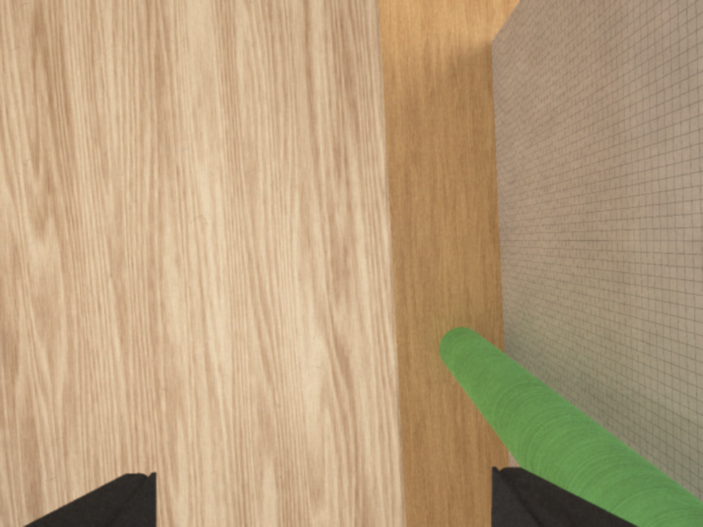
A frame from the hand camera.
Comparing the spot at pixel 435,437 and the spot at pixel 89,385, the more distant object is the spot at pixel 435,437.
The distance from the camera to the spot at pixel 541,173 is 784 millimetres.
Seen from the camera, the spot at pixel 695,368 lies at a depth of 449 millimetres.
